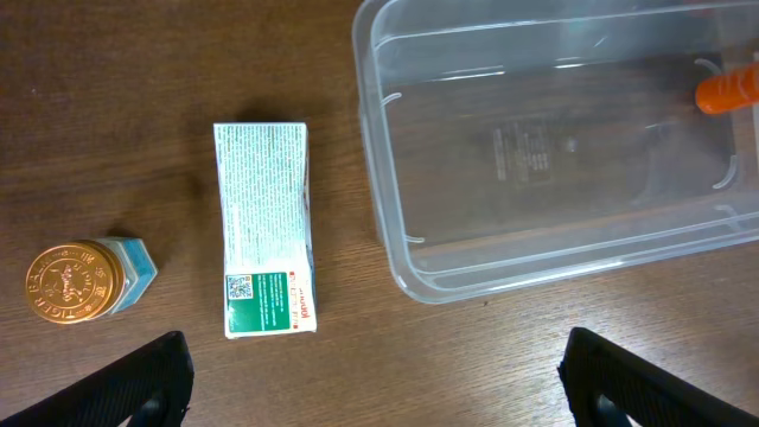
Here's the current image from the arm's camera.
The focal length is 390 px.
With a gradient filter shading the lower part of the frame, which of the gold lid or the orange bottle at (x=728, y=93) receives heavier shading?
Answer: The gold lid.
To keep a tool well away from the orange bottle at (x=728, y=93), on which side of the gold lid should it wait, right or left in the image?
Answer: Left.
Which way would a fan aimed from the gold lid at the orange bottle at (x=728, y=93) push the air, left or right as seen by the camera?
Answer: Right.
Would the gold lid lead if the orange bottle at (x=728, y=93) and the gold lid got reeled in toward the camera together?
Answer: Yes.
